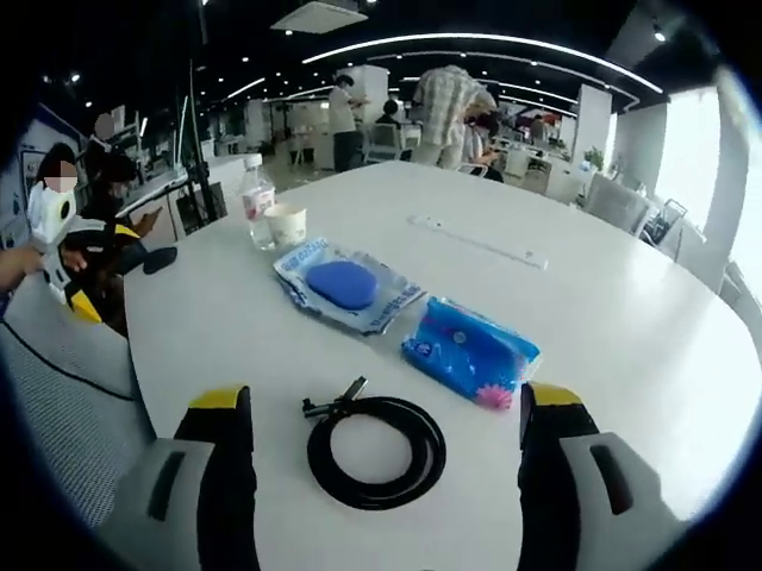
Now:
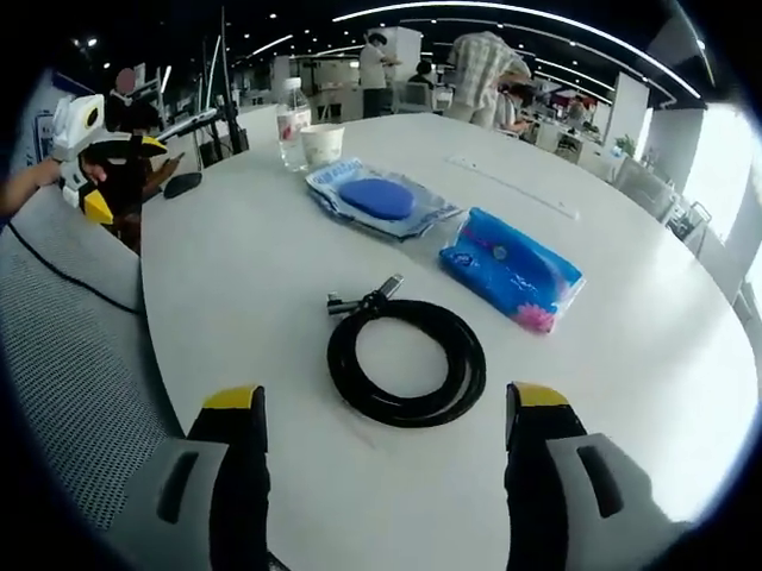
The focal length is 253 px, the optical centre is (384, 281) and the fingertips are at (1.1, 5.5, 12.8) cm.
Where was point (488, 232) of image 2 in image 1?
[448, 319]
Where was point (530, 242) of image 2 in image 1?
[488, 327]
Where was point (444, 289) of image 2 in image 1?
[407, 380]
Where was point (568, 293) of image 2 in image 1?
[527, 369]
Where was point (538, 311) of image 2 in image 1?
[498, 390]
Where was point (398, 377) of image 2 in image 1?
[368, 466]
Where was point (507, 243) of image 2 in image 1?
[466, 329]
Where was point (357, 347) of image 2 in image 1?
[331, 445]
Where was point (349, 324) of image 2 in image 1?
[323, 425]
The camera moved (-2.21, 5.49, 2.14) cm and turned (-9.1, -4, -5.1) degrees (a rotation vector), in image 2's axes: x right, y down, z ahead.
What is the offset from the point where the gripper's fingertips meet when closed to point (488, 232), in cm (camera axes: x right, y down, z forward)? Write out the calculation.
Match in image 1: (448, 319)
Lens distortion: too large to triangulate
Estimated depth: about 22.9 cm
Right of the camera: about 10.1 cm
Down from the camera: about -4.8 cm
From the fingertips = (right, down, depth) - fingertips = (10.1, -4.8, 22.9) - (1.1, 5.5, 12.8) = (9.0, -10.3, 10.1) cm
Between the fingers? no
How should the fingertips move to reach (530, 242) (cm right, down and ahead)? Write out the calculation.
Match in image 1: (488, 327)
Lens distortion: too large to triangulate
Estimated depth: about 21.0 cm
Right of the camera: about 13.9 cm
Down from the camera: about -3.7 cm
From the fingertips = (right, down, depth) - fingertips = (13.9, -3.7, 21.0) - (1.1, 5.5, 12.8) = (12.8, -9.2, 8.2) cm
Between the fingers? no
